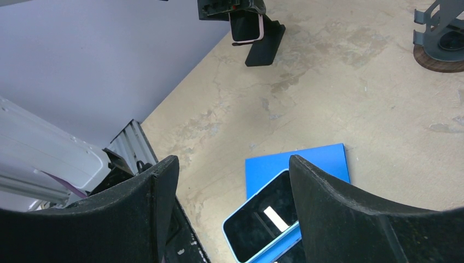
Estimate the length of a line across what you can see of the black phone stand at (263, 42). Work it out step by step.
Actual size: about 11.5 cm
Edge pixels: (246, 59), (282, 25)
Size in the image = sqrt((282 - 246)^2 + (59 - 25)^2) = 50 px
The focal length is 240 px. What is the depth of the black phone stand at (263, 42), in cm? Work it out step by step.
Depth = focal length * actual size / size in the image = 240 * 11.5 / 50 = 55.2 cm
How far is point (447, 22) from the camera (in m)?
0.288
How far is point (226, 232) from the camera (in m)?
0.376
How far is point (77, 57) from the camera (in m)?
0.538
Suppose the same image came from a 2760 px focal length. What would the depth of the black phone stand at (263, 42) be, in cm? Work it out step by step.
Depth = focal length * actual size / size in the image = 2760 * 11.5 / 50 = 634.8 cm
